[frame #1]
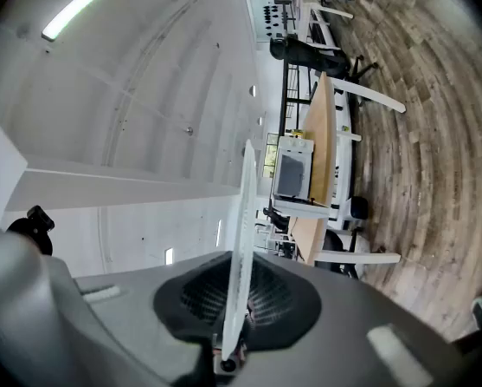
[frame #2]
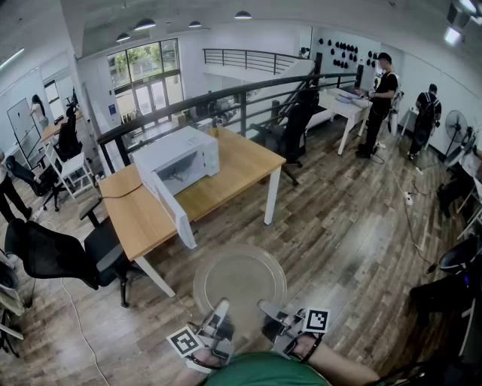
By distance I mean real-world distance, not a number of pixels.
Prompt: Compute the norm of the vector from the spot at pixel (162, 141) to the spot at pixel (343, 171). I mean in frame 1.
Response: 10.9 ft.

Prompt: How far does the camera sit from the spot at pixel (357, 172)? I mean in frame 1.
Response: 4.1 ft.

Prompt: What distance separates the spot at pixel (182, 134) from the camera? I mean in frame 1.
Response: 9.5 ft.

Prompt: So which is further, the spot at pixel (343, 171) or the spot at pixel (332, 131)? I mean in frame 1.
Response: The spot at pixel (343, 171).

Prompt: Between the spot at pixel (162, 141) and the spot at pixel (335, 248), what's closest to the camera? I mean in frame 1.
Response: The spot at pixel (335, 248).

